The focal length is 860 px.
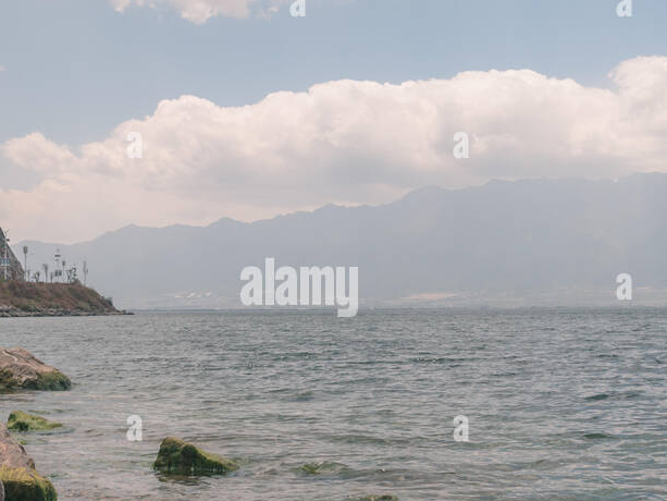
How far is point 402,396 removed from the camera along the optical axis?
35.6 meters

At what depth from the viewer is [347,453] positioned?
2187 centimetres

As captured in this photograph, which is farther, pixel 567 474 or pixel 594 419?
pixel 594 419

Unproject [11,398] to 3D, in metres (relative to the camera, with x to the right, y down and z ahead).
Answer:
(-13.24, 6.06, 34.53)

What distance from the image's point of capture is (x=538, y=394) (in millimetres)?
35842

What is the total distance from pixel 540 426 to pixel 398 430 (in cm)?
444

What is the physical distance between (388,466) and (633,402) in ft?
52.8

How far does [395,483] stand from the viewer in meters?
18.2

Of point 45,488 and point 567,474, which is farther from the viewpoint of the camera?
point 567,474

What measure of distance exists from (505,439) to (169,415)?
12.7 m

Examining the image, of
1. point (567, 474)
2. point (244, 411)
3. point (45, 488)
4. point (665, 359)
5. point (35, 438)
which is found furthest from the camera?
point (665, 359)

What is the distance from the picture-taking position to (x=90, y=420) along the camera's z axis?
93.9 ft

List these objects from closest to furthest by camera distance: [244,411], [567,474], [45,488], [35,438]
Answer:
[45,488] < [567,474] < [35,438] < [244,411]

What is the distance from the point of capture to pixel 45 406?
106 feet

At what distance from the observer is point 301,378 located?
4470 centimetres

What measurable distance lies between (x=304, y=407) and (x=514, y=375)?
17.8m

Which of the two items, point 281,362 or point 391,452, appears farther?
point 281,362

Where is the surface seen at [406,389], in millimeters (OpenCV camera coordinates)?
(3291, 6321, 38780)

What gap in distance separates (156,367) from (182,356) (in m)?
11.2

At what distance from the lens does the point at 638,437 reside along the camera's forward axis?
2399 cm

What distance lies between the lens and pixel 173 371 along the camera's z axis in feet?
166

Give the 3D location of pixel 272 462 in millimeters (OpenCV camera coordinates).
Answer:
(-1505, 5237, 20856)

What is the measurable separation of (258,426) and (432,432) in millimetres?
5722
